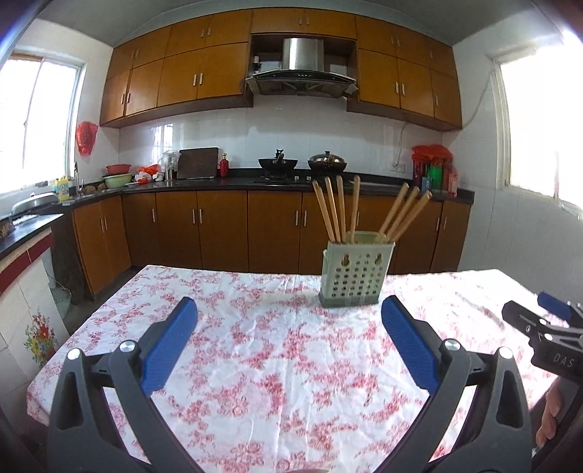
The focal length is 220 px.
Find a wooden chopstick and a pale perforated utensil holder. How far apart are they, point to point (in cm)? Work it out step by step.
Wooden chopstick: at (316, 186), depth ≈ 31.6 cm
Pale perforated utensil holder: at (355, 270), depth ≈ 40.6 cm
Gap across the image ≈ 15.9 cm
Depth gap = 40.6 - 31.6 = 9.0 cm
Straight-line distance = √(gap across the image² + depth gap²) = √(15.9² + 9.0²) = 18.3 cm
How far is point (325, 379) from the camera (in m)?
0.260
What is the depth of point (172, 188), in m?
1.468
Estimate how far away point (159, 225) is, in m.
1.544
